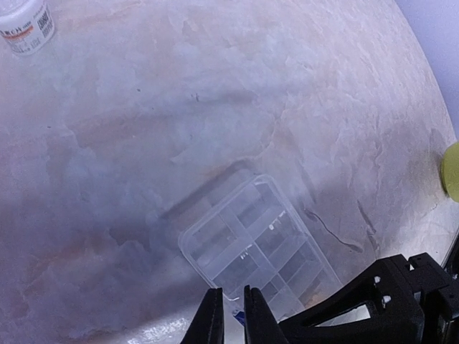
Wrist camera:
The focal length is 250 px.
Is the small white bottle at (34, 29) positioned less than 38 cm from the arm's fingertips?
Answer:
yes
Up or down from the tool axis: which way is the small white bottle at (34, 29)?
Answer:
up
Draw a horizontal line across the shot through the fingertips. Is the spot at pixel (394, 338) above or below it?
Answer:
below
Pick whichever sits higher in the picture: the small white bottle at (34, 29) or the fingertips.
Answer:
the small white bottle at (34, 29)
